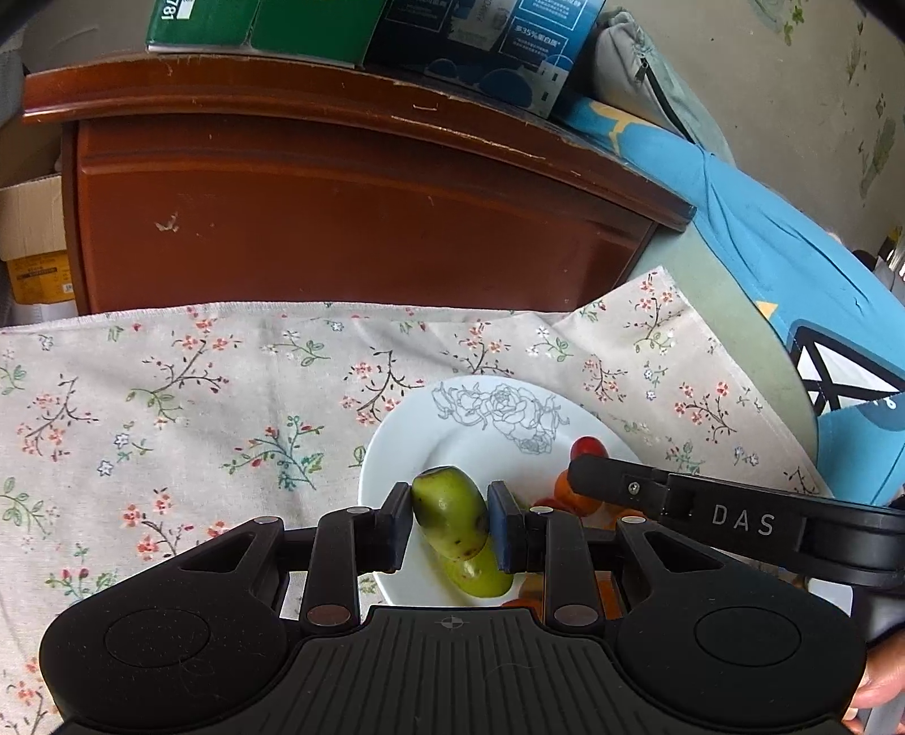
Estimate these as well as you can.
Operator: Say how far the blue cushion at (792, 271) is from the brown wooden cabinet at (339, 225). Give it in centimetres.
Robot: 33.1 centimetres
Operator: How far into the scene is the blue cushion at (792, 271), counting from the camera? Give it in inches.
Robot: 9.4 inches
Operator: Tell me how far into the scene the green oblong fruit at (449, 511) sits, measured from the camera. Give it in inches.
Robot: 5.4 inches
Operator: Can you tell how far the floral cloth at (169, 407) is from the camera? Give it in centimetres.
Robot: 18.7 centimetres
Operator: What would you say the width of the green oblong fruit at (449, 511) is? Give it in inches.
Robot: 0.9 inches
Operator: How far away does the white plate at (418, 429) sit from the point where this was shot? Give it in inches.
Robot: 9.0 inches
